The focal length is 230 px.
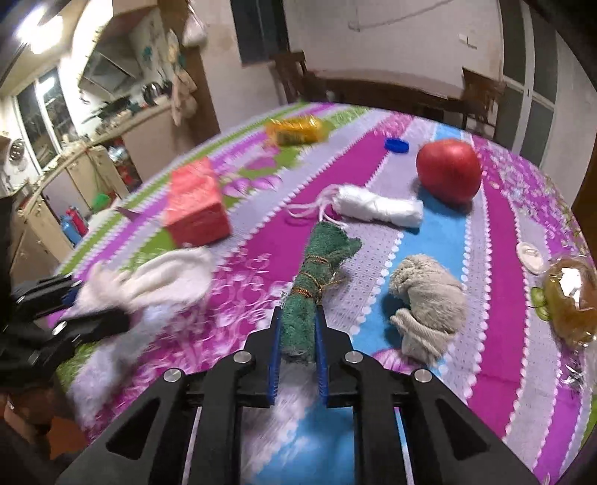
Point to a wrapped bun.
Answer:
(571, 299)

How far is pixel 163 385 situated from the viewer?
0.054 m

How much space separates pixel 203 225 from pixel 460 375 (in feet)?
0.863

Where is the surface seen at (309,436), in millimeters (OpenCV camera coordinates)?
(7, 111, 107)

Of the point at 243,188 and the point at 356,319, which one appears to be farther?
the point at 243,188

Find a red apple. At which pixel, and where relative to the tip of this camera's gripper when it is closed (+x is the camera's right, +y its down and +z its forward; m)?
(448, 170), offset (0.161, -0.127, 0.068)

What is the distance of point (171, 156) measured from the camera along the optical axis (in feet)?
5.016

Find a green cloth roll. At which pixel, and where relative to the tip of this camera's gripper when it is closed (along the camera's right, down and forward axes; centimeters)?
(321,261), offset (1.3, -3.2, 1.0)

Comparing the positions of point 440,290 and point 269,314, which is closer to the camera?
point 440,290

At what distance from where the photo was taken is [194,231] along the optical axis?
21.9 centimetres

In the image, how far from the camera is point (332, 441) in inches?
4.05

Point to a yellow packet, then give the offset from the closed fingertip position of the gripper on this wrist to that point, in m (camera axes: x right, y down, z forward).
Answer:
[297, 129], offset (-0.002, -0.254, 0.231)

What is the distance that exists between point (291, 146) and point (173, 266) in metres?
0.318

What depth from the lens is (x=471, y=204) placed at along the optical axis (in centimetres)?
23.3

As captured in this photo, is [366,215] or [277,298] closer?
[277,298]

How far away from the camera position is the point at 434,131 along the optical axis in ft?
1.102

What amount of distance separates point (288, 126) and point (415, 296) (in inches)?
14.07

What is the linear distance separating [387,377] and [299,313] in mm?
59

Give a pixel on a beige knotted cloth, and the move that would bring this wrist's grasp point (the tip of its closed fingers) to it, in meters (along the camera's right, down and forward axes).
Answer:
(425, 299), offset (0.077, -0.009, -0.007)

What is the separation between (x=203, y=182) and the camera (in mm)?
239

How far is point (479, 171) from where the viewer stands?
7.51 inches

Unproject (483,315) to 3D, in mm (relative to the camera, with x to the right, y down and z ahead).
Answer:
(158, 53, 144)

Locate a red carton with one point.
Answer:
[198,209]
